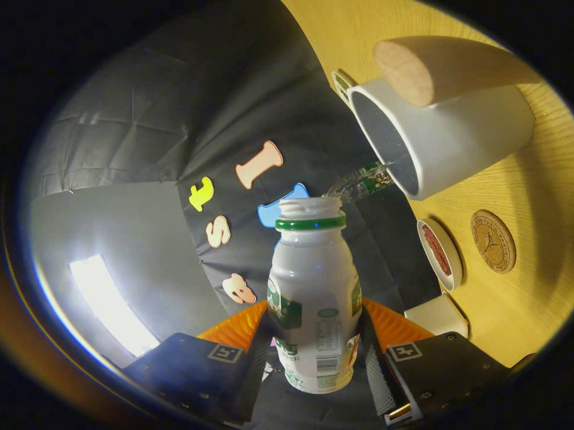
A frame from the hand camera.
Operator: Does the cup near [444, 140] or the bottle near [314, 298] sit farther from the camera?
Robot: the bottle
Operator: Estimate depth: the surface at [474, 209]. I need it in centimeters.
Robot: 15.1 cm
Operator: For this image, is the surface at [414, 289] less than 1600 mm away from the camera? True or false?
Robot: true
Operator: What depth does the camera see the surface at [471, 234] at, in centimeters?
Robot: 18.0 cm
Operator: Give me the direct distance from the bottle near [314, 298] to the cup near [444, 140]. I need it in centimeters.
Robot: 9.7 cm
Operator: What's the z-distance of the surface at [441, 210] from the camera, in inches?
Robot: 11.1 in
